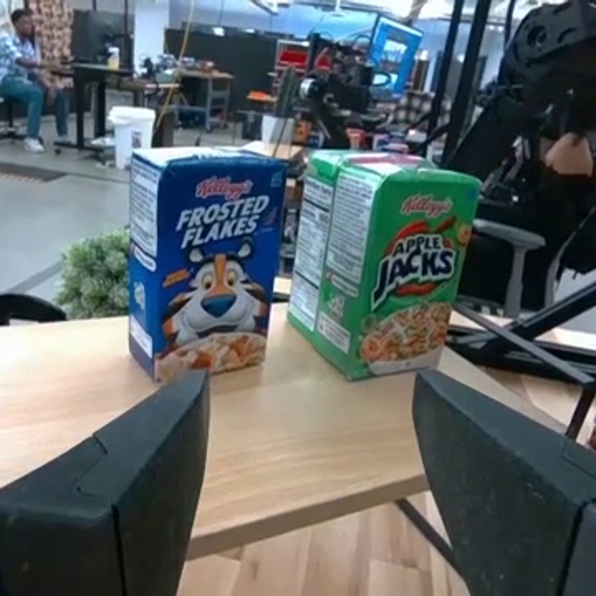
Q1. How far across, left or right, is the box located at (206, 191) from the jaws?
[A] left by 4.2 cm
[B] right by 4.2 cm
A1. [A] left by 4.2 cm

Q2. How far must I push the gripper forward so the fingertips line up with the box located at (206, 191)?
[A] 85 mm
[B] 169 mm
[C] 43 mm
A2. [B] 169 mm

